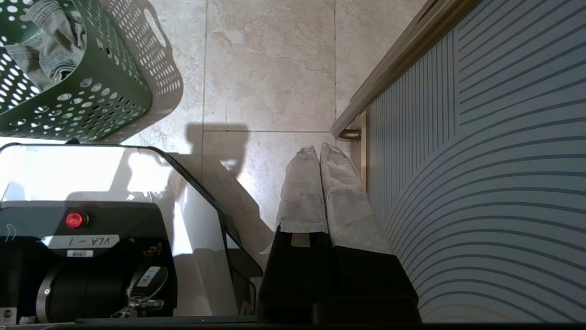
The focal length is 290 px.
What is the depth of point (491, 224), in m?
0.25
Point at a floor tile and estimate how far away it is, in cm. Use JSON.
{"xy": [269, 53], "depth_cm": 74.2}
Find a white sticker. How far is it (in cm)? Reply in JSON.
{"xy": [64, 241], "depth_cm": 46.2}
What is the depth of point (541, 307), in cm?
20.4
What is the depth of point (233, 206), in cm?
71.8
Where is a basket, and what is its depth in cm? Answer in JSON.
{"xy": [100, 99], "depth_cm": 52.4}
